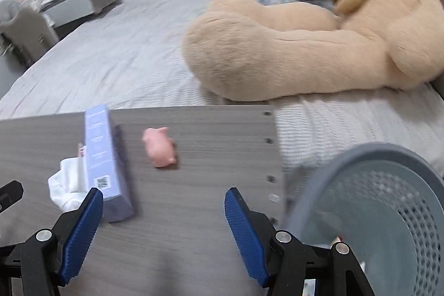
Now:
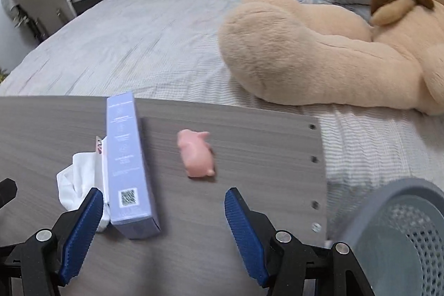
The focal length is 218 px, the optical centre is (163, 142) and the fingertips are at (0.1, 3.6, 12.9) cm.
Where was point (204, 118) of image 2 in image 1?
[169, 119]
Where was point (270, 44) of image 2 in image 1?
[225, 48]
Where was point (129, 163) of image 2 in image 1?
[102, 157]
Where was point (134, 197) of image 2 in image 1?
[106, 182]
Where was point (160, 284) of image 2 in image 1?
[136, 258]
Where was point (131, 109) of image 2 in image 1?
[104, 116]
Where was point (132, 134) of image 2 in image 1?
[105, 136]
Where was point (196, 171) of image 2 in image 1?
[159, 161]
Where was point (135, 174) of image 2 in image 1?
[107, 165]
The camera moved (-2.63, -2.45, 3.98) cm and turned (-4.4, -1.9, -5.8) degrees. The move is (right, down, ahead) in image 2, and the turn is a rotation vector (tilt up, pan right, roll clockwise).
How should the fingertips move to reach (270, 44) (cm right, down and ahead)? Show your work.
Match in image 1: (225, 48)
Lens distortion: too large to triangulate
Depth by eye ≈ 26.2 cm
Right of the camera ≈ 15.2 cm
Down from the camera ≈ -13.9 cm
From the fingertips = (right, down, depth) - fingertips = (15.2, -13.9, 26.2) - (0.1, 3.6, 12.9) = (15.1, -17.5, 13.3) cm
If I closed now, would that point be between the fingertips? no
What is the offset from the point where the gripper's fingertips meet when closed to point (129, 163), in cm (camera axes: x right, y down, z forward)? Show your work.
Match in image 1: (102, 157)
Lens distortion: small
Without the rotation = (102, 157) rotated by (4.4, 1.9, 5.8) degrees = (109, 134)
Disparity in y = 134 - 163 = -29 px
Pixels from centre = 134 - 142 = -8 px
Depth = (focal length × move down - pixels from centre × move ahead) / disparity = (218 × (-2.45) - (-8) × 3.98) / (-29) = (-534.1 - (-31.84)) / (-29) = -502.26 / (-29) = 17.3 cm
Right of the camera = (x - centre x) × depth / focal length = (129 - 163) × 17.3 / 218 = -2.7 cm
Down from the camera = (y - centre y) × depth / focal length = (163 - 142) × 17.3 / 218 = 1.7 cm
From the fingertips = (right, down, depth) - fingertips = (-2.7, 1.7, 17.3) - (0.1, 3.6, 12.9) = (-2.8, -1.9, 4.4) cm
If I closed now, would that point be between the fingertips? no
